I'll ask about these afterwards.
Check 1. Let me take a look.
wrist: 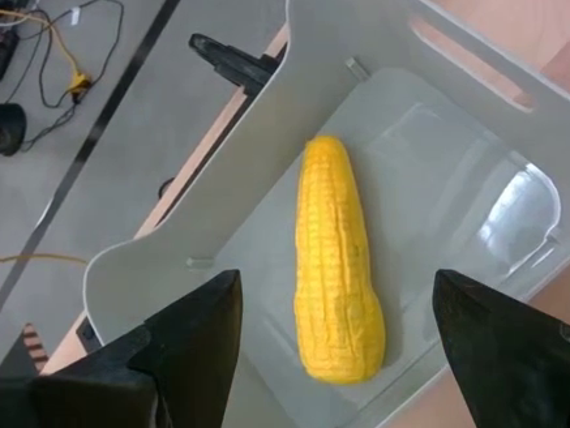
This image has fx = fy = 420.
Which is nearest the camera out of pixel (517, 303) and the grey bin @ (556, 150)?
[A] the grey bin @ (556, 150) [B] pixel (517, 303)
B
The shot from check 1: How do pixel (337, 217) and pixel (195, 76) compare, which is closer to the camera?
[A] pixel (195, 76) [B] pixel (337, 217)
B
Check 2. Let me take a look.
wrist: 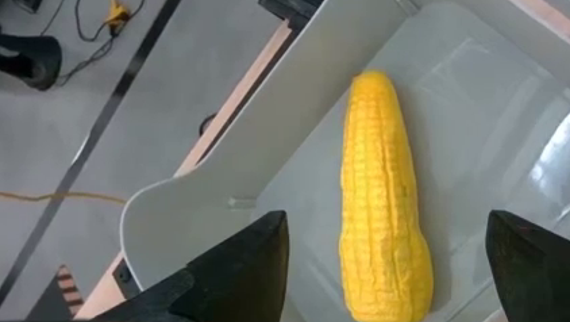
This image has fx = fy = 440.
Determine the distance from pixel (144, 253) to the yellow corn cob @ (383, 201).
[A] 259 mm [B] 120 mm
B
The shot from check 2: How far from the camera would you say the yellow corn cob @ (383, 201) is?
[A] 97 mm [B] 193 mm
B
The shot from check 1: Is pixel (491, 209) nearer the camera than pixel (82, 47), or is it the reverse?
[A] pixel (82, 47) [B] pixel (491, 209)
B
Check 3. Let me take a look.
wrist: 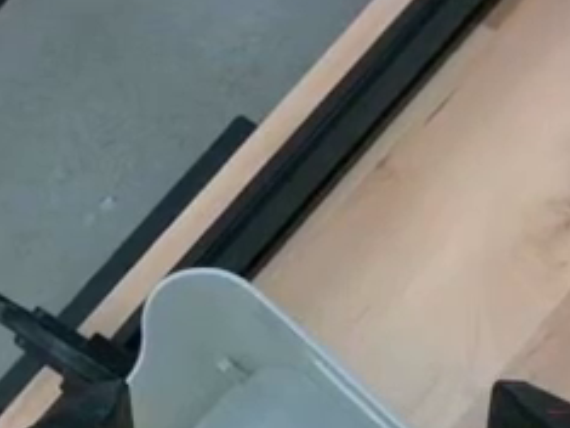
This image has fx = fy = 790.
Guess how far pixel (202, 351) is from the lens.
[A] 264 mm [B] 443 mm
A
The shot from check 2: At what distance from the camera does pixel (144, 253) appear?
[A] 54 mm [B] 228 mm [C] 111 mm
B
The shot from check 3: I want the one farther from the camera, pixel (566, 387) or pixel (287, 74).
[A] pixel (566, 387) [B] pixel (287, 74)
B
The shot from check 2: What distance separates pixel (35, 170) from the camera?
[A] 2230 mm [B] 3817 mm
A
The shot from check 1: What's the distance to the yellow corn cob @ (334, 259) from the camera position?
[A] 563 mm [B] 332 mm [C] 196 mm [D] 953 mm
C
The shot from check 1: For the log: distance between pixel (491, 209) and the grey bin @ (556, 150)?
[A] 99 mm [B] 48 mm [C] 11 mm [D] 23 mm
B
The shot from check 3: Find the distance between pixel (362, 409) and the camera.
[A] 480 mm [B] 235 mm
B
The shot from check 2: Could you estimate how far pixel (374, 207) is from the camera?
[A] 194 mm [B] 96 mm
A
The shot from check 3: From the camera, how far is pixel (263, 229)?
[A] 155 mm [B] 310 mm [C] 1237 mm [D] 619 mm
B
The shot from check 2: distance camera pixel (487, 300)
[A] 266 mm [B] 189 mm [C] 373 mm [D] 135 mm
B
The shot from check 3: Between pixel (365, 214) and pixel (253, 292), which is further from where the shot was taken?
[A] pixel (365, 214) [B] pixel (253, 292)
A
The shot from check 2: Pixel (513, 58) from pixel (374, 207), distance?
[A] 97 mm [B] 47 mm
A
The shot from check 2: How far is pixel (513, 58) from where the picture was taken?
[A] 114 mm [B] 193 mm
B
